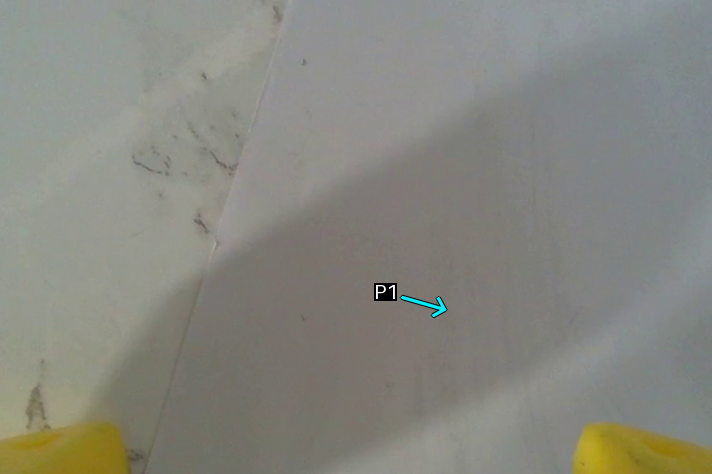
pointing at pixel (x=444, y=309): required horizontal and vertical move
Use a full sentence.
To face pixel (x=444, y=309) head-on, the hand should translate 2.3 cm to the right and 1.3 cm up.
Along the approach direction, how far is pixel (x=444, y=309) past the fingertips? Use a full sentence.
The approach-axis offset between the TCP and pixel (x=444, y=309) is 3.1 cm.
